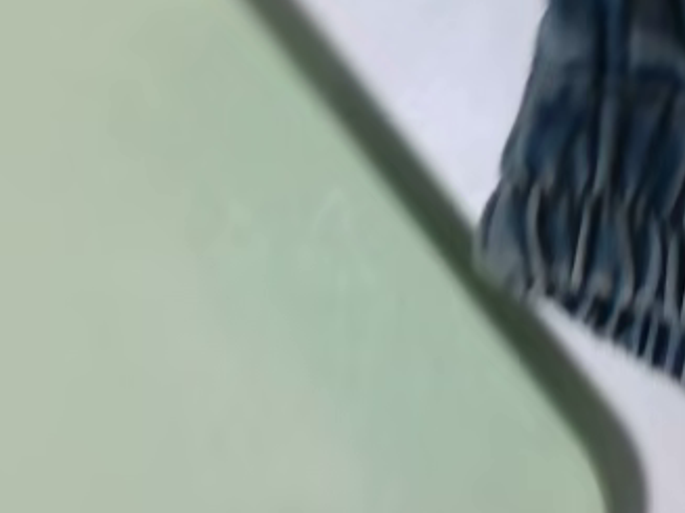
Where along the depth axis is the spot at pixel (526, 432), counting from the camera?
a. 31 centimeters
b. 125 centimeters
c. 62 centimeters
a.
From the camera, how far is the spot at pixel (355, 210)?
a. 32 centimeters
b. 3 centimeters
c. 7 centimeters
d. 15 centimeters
a.
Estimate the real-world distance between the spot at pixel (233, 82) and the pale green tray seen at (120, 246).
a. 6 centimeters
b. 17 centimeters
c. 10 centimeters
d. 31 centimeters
a.
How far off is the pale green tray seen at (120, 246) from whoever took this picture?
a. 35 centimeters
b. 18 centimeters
a.
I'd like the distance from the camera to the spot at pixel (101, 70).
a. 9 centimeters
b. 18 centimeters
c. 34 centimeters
c.
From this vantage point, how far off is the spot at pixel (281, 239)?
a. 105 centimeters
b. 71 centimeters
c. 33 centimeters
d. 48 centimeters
c.
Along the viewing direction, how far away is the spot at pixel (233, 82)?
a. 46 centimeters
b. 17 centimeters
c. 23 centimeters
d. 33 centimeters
d.
